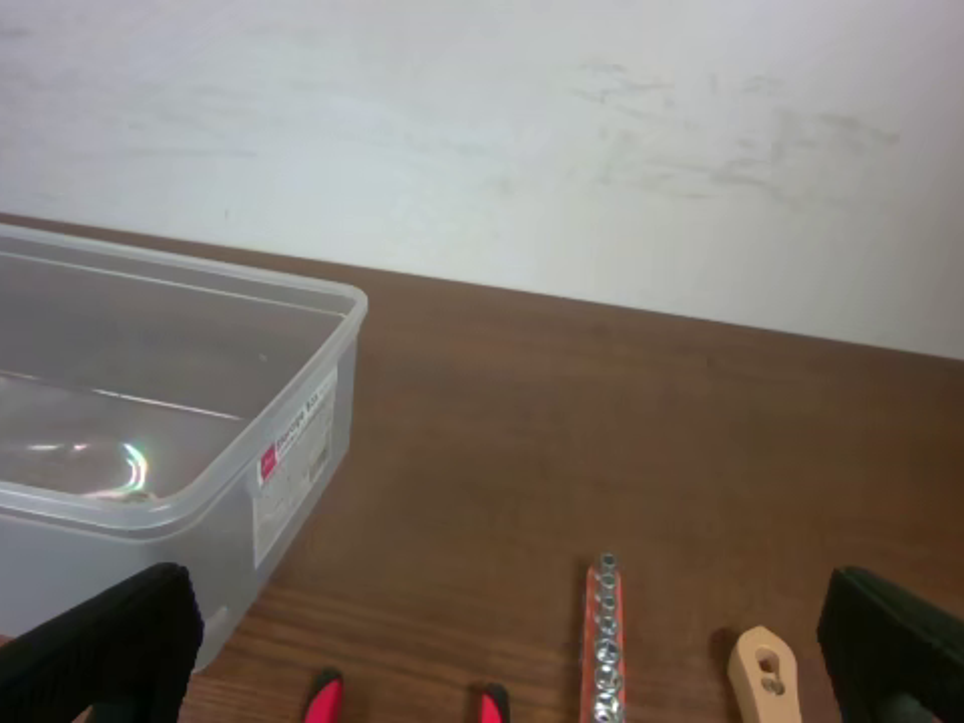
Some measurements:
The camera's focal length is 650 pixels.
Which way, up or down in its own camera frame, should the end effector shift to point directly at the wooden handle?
down
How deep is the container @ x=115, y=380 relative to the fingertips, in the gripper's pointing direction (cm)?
28.9 centimetres
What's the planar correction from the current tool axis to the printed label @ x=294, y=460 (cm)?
left 9.4 centimetres / down 8.7 centimetres
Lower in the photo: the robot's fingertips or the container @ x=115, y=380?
the robot's fingertips
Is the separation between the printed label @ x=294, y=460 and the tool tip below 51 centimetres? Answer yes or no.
yes
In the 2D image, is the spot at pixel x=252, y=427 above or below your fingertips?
above
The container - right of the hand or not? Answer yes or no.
no
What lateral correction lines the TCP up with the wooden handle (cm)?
right 11.0 centimetres
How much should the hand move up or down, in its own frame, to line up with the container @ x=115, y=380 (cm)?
down 10.9 centimetres
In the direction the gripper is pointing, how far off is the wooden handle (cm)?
13.2 centimetres
